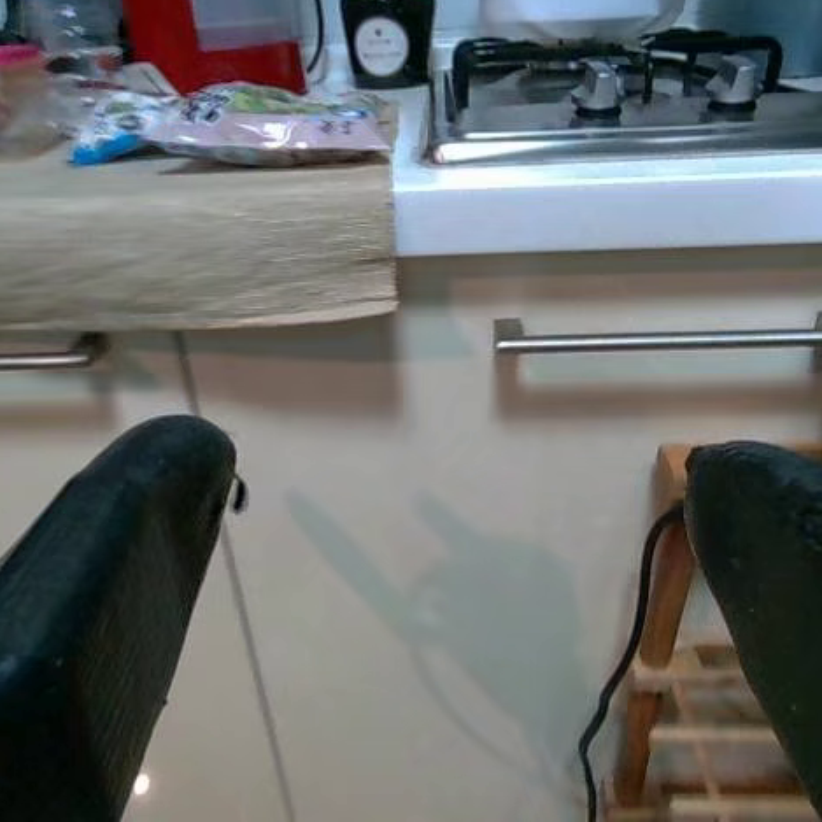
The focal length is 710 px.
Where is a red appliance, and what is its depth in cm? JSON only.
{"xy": [205, 32], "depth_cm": 61.9}
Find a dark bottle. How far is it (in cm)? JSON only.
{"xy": [389, 14], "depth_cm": 70.0}
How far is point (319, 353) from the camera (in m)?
0.41
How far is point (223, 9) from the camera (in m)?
0.62
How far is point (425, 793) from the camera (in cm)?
62.3
